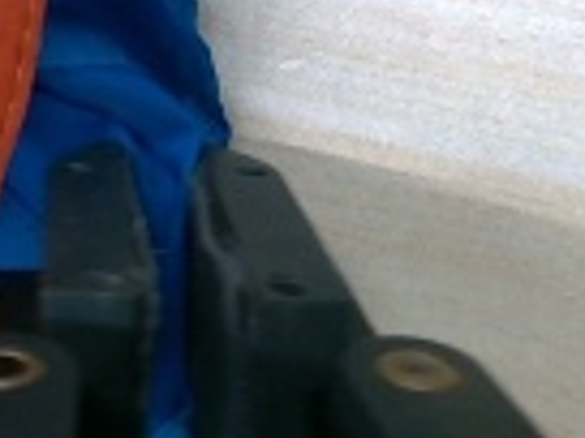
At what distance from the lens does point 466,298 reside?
107 millimetres

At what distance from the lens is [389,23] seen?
0.110 metres

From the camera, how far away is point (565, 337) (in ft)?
0.345

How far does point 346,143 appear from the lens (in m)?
0.110
